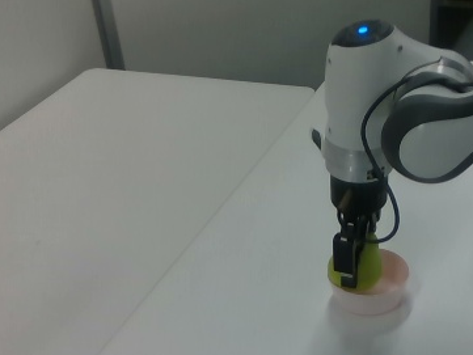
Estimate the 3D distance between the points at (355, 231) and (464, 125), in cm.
25.1
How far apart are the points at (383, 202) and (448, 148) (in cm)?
20.2
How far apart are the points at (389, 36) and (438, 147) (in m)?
0.146
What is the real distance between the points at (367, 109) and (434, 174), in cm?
12.0
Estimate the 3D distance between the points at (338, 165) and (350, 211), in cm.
6.9
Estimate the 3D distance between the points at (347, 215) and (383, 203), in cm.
4.7
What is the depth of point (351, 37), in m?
0.875
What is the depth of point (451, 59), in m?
0.893
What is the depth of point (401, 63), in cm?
88.6
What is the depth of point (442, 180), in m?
0.857
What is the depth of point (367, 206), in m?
1.000
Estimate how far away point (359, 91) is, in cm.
88.9
